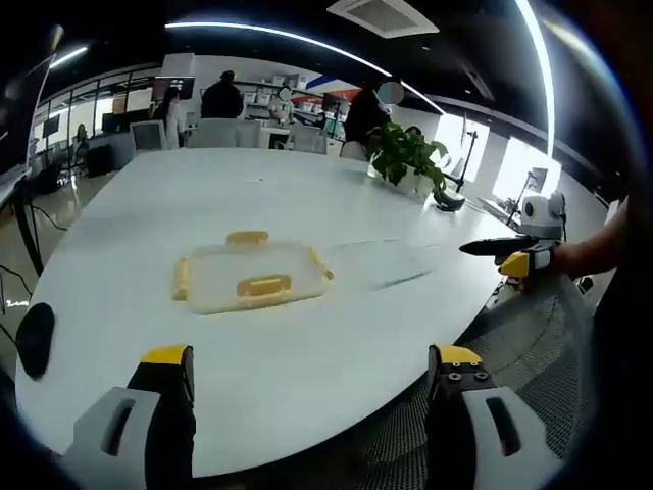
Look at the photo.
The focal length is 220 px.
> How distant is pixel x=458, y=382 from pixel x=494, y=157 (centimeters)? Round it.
626 cm
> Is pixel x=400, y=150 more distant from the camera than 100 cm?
no
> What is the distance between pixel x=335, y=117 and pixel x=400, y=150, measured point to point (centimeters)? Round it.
394 cm
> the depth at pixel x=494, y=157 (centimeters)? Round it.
383 cm
